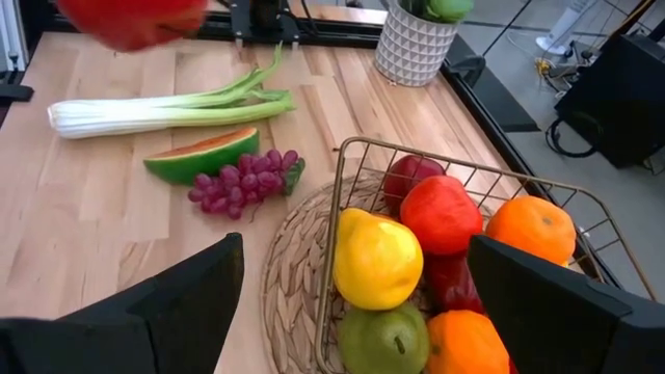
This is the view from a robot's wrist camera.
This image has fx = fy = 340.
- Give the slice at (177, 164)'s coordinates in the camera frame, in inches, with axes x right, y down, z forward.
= (-7.0, -1.1, 15.4)
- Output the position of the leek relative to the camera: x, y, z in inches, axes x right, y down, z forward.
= (-11.6, -3.3, 15.7)
